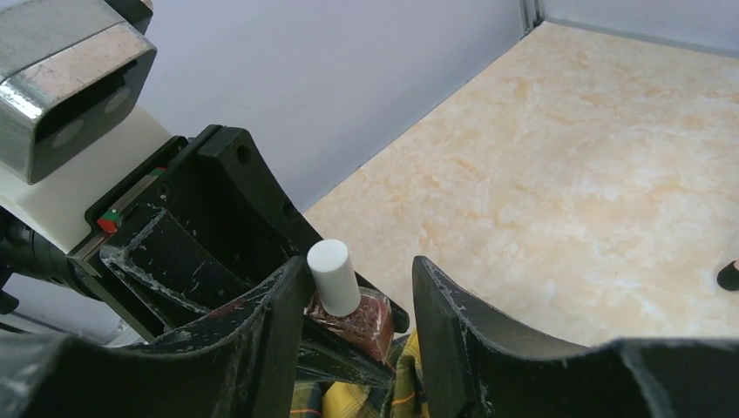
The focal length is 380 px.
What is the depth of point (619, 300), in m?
0.369
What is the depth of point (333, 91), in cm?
63.4
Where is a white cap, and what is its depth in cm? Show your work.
Position in the image: (329, 261)
Endpoints: (316, 283), (354, 272)
Apparent size = sqrt((354 - 316)^2 + (283 - 272)^2) = 40 px
Real size ≈ 1.4 cm
Distance = focal length * real size / apparent size = 380 * 1.4 / 40 = 13.3 cm
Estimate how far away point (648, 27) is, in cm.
56.9
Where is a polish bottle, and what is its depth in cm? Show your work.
Position in the image: (347, 306)
Endpoints: (321, 324), (367, 288)
Apparent size = sqrt((367 - 321)^2 + (324 - 288)^2) = 58 px
Real size ≈ 2.5 cm
Distance = focal length * real size / apparent size = 380 * 2.5 / 58 = 16.4 cm
